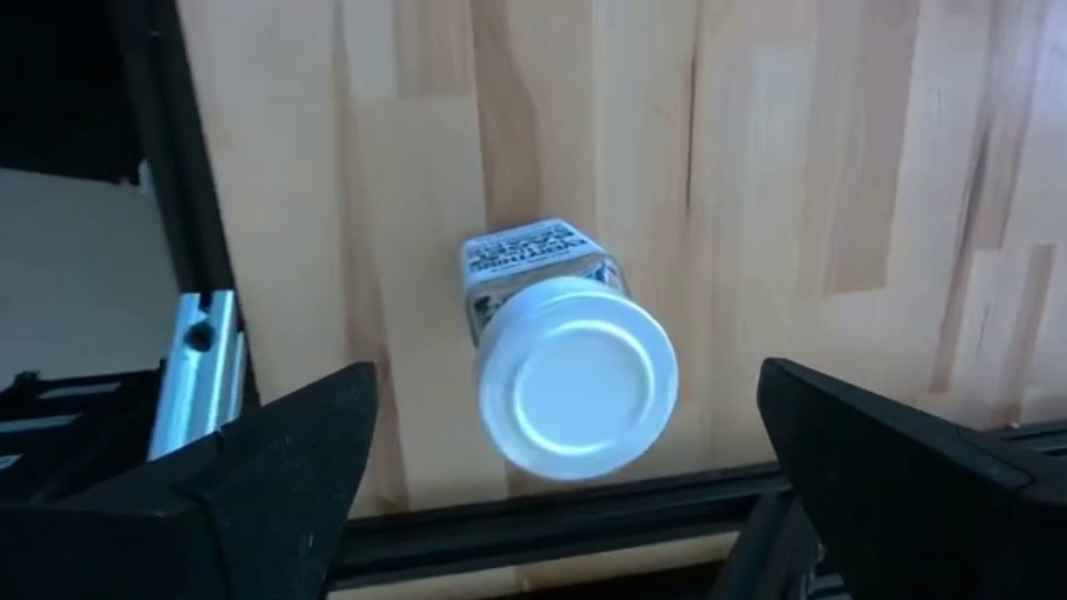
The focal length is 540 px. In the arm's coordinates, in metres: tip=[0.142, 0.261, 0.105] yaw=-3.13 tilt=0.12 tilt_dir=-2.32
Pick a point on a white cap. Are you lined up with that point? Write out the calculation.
White cap: at (574, 382)
Going straight down, the gripper lands at: (579, 379)
Error right in the image: about -0.001 m
Error up in the image: about 0.000 m
Image right, in the arm's axes = (cos(yaw), sin(yaw)) = (cos(-3.13), sin(-3.13)) = (-1.000, -0.012)
Image up, in the arm's axes = (-sin(yaw), cos(yaw)) = (0.012, -1.000)
Move = error right * image right + error up * image up = -0.001 * (-1.000, -0.012) + 0.000 * (0.012, -1.000) = (0.001, 0.000) m
New position = tip + move = (0.142, 0.261) + (0.001, 0.000) = (0.143, 0.261) m
Distance to move = sqrt(0.001^2 + 0.000^2) = 0.001 m
Lined up (within 0.02 m)? 0.001 < 0.02, so yes
